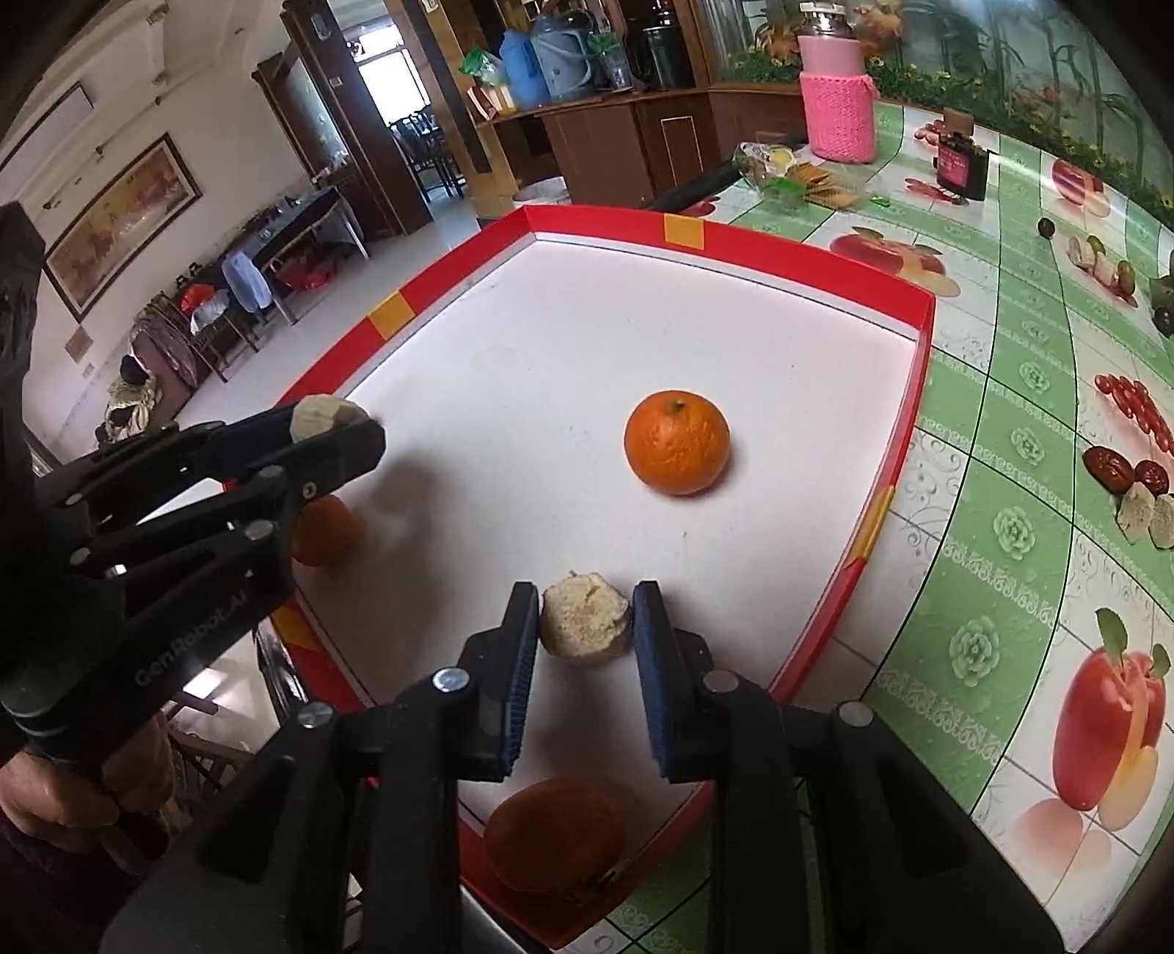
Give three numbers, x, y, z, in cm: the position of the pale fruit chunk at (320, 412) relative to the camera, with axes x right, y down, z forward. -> (-8.9, -2.4, 13.4)
